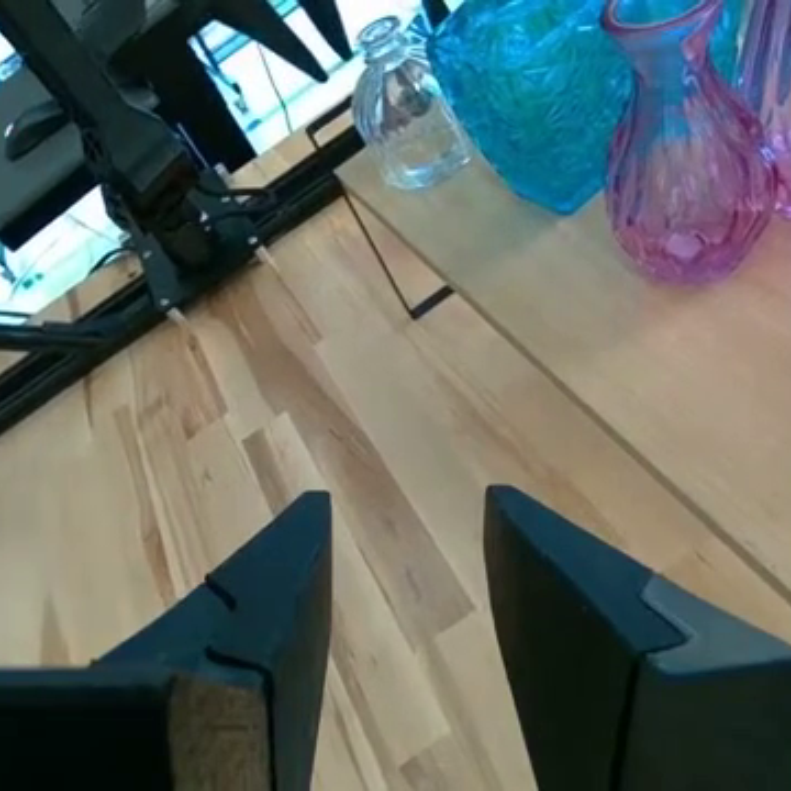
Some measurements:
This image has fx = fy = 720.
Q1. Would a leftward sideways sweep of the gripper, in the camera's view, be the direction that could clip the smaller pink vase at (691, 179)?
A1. no

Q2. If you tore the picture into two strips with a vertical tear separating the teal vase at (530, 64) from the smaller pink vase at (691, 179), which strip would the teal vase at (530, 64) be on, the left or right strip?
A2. left

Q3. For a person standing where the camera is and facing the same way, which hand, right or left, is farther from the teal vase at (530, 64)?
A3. left

